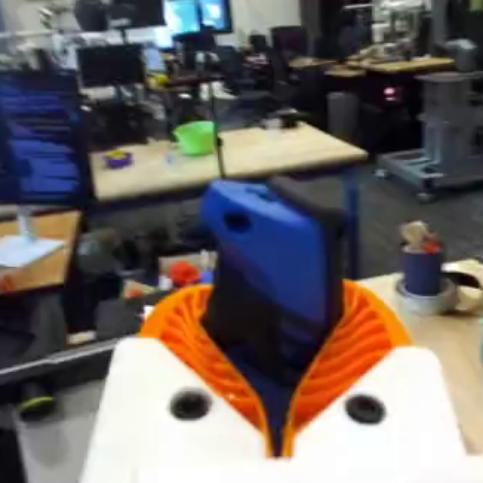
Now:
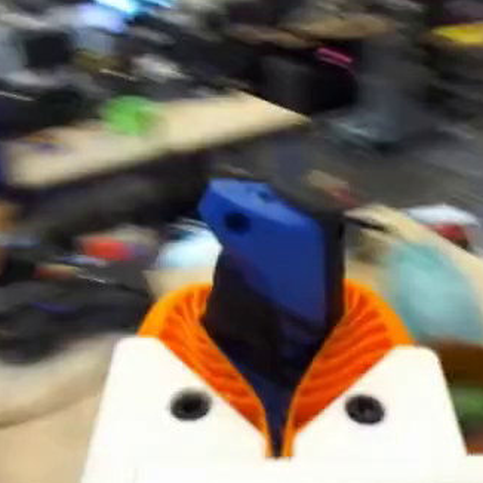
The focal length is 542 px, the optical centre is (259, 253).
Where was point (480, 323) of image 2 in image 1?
out of view
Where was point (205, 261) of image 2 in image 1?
hidden
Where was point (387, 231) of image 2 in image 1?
[480, 288]
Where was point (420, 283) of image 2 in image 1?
out of view
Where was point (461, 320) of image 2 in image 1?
out of view
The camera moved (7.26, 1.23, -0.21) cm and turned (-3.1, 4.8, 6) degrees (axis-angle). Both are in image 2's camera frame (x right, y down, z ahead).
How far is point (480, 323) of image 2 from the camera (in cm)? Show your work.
In image 1: out of view, so can't triangulate
Depth ≈ 64.1 cm
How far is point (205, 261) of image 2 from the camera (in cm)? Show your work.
In image 1: hidden, so can't triangulate
Depth ≈ 99.2 cm
